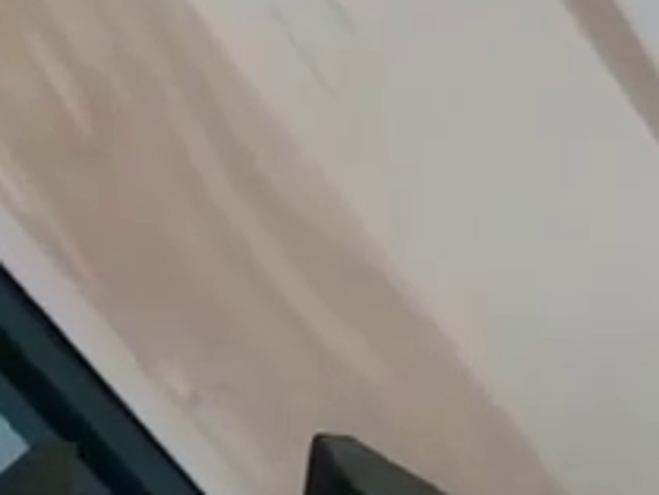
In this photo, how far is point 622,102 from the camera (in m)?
0.173

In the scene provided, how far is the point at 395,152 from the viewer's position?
6.83 inches

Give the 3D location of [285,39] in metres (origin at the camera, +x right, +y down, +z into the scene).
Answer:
(-0.008, -0.033, 0.166)

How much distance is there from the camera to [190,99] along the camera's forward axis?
0.168 meters

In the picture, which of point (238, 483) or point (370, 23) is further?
point (238, 483)

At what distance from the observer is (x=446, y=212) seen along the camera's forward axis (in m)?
0.177

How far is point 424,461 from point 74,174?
0.082 metres

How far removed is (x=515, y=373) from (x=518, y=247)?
2.3 centimetres

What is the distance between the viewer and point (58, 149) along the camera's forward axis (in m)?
0.170

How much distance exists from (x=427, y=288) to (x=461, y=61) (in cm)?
3.8

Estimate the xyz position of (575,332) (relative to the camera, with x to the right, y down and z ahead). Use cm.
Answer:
(4.0, 1.5, 18.6)

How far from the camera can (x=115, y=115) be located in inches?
6.63

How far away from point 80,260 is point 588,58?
87mm

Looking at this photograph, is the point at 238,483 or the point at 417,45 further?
the point at 238,483

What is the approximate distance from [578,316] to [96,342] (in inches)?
3.27

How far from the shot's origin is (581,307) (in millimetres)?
184

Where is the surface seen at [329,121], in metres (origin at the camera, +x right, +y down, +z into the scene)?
(-0.001, -0.020, 0.171)

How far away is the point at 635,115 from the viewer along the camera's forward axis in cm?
17.3

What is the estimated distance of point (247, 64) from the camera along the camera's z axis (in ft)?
0.547

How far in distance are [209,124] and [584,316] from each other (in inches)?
2.79

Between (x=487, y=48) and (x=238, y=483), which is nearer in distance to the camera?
(x=487, y=48)
